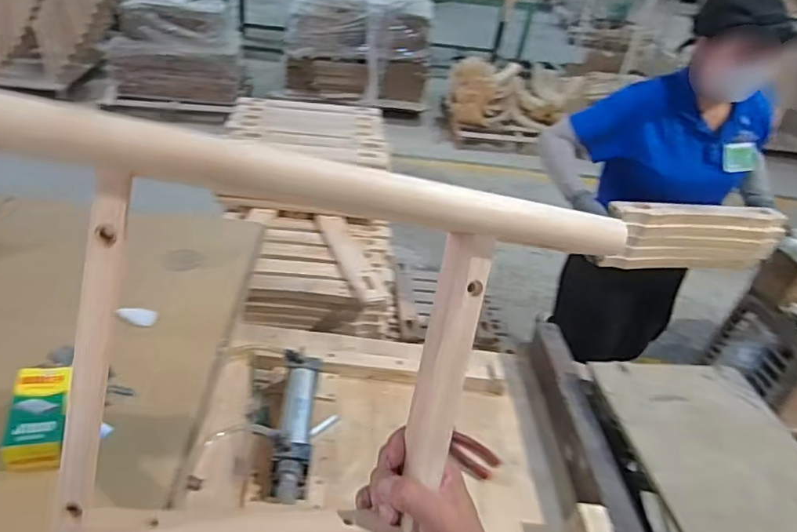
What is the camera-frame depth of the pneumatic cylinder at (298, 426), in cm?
92.0
